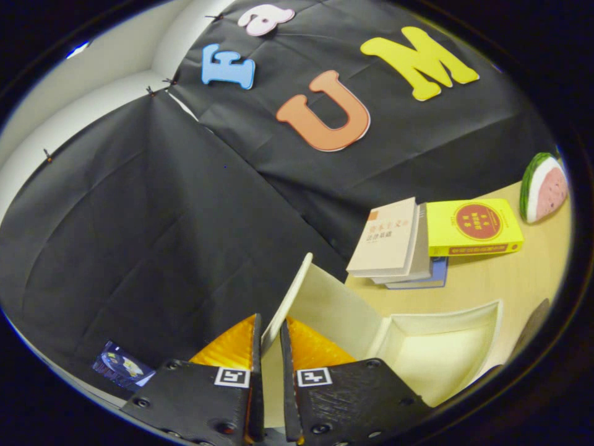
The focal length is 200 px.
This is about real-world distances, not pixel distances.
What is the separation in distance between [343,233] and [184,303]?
0.84 metres

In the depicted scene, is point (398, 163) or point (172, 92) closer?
point (398, 163)

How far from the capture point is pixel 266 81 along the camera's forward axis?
2.120 ft

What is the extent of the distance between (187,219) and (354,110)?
868 millimetres

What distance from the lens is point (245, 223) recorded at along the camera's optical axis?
2.978 feet

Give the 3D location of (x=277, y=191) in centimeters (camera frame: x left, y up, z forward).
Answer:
(10.0, 19.1, 102.7)

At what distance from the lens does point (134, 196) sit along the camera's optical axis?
26.91 inches

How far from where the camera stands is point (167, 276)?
2.276ft

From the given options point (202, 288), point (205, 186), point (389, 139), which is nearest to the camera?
point (389, 139)

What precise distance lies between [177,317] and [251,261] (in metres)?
0.47

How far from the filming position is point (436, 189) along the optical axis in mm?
614

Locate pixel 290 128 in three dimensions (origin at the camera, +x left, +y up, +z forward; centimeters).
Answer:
(1.9, 46.8, 77.4)

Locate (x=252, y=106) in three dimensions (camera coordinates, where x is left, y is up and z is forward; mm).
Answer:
(195, 633, 772)

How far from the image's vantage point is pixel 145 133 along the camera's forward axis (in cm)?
75.7

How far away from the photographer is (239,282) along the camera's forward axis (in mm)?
838

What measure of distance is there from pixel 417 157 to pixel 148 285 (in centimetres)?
120.9

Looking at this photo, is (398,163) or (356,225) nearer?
(398,163)

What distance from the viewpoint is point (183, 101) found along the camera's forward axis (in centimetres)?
87.3

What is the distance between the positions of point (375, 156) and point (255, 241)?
0.67m

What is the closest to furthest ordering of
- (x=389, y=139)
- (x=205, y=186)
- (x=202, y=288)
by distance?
(x=389, y=139)
(x=202, y=288)
(x=205, y=186)

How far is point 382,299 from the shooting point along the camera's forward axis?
46.9 cm

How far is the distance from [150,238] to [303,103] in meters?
0.92

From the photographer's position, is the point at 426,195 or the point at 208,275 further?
the point at 208,275
